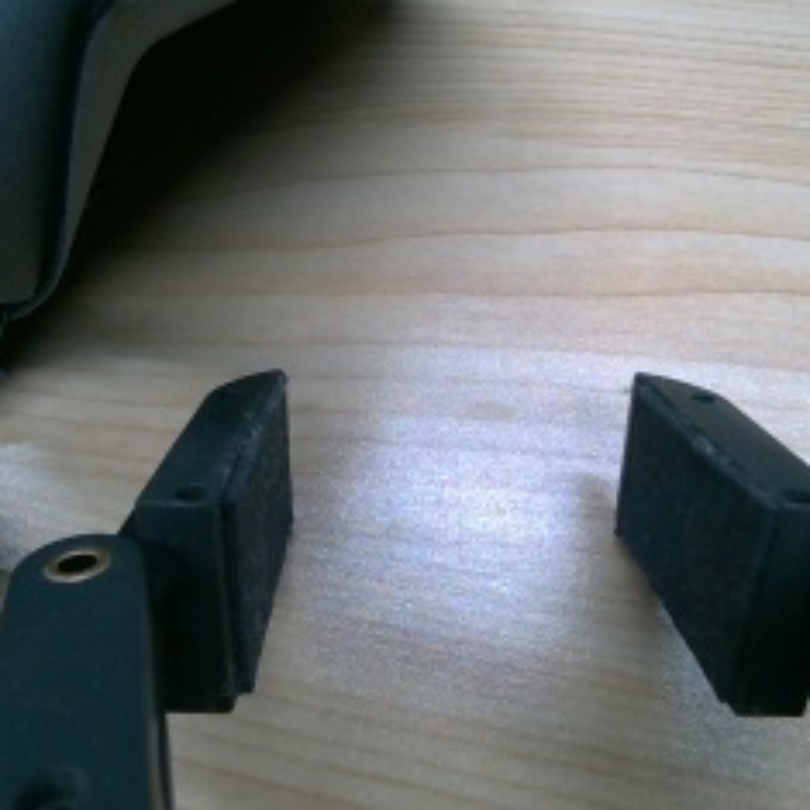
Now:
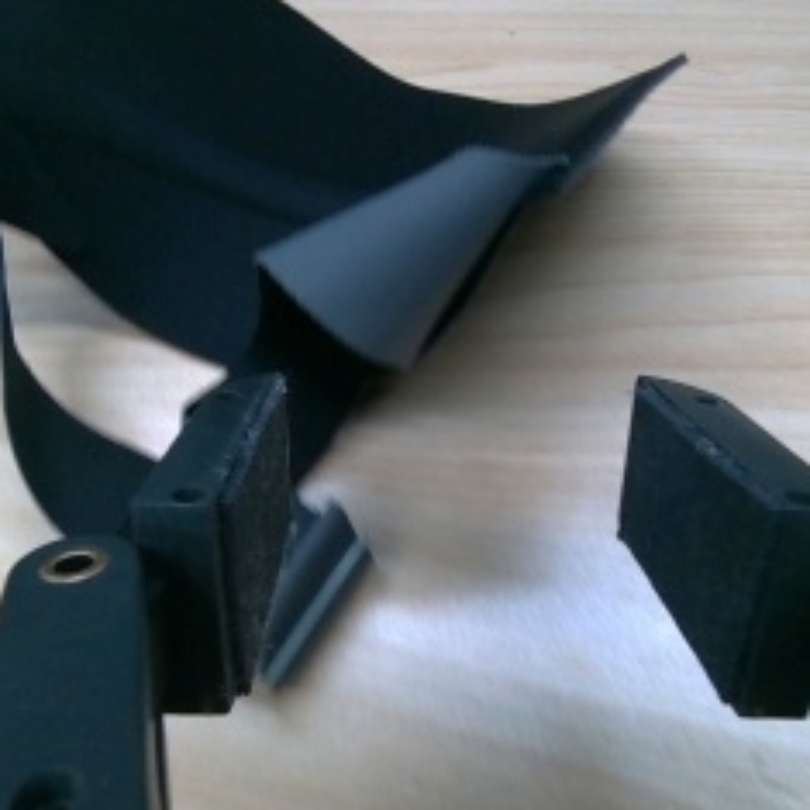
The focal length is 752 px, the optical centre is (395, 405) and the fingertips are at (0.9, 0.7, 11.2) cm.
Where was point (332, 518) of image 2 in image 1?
out of view
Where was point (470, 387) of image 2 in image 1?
[185, 318]
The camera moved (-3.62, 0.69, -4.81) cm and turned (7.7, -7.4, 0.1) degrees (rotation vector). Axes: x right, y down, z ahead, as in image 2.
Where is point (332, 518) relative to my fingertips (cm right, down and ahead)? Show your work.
In image 1: out of view, so can't triangulate
Depth ~ 13.9 cm
Right of the camera = (x - centre x) * depth / focal length = (332 - 395) * 13.9 / 752 = -1.2 cm
Down from the camera = (y - centre y) * depth / focal length = (518 - 405) * 13.9 / 752 = 2.1 cm
Offset = (right, down, depth) - fingertips = (-1.2, 2.1, 13.9) - (0.9, 0.7, 11.2) = (-2.1, 1.4, 2.7) cm
Between the fingers? no
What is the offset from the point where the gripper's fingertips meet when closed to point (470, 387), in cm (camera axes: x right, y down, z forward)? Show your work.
In image 1: (185, 318)
Lens distortion: small
Without the rotation = (185, 318) rotated by (-7.7, 7.4, -0.1) degrees = (288, 421)
Shift in x = 288 - 470 = -182 px
Pixels from centre = 288 - 395 = -107 px
Depth = (focal length * move right - pixels from centre * move ahead) / shift = (752 * (-3.62) - (-107) * (-4.81)) / (-182) = (-2722.24 - 514.67) / (-182) = -3236.91 / (-182) = 17.8 cm
Right of the camera = (x - centre x) * depth / focal length = (470 - 395) * 17.8 / 752 = 1.8 cm
Down from the camera = (y - centre y) * depth / focal length = (387 - 405) * 17.8 / 752 = -0.4 cm
Offset = (right, down, depth) - fingertips = (1.8, -0.4, 17.8) - (0.9, 0.7, 11.2) = (0.9, -1.1, 6.6) cm
Between the fingers? no
